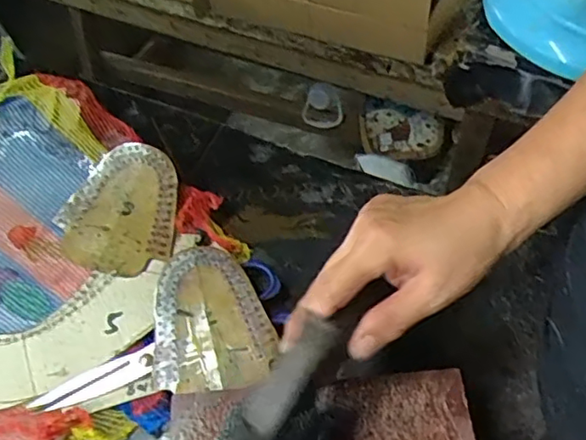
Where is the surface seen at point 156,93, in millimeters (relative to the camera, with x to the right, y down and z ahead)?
(-338, -314, 1463)

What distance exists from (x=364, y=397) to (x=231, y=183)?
23.1cm

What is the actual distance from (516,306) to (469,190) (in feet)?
0.43

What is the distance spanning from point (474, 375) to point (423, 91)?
0.67 m

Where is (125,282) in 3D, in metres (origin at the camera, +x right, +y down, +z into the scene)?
(-0.123, 0.046, 0.432)

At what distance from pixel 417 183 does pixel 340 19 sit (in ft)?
1.06

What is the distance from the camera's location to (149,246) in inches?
17.56

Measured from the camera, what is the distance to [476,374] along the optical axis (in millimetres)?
403

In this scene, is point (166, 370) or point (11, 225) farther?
point (11, 225)

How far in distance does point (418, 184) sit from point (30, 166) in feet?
2.46

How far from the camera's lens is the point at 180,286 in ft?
1.42

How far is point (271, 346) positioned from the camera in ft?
1.35

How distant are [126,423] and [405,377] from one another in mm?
190

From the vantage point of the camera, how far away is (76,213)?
0.45 meters

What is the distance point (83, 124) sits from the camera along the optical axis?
489mm

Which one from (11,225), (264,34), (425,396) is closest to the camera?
(425,396)

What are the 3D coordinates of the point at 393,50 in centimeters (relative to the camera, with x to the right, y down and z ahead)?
(16.5, -27.8, 96.8)

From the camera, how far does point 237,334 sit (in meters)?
0.42

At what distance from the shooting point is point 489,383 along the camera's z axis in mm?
398

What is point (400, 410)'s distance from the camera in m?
0.35

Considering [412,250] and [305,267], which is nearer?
[412,250]

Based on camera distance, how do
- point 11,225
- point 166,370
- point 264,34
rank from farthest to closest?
point 264,34 → point 11,225 → point 166,370

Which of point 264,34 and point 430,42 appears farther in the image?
point 264,34
